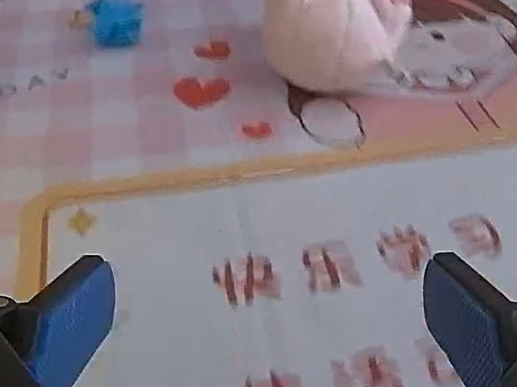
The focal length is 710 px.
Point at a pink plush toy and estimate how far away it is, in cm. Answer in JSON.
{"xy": [334, 28], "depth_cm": 37.9}
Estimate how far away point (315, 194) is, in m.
0.349
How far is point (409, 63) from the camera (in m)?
0.452
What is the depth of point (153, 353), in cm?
26.8
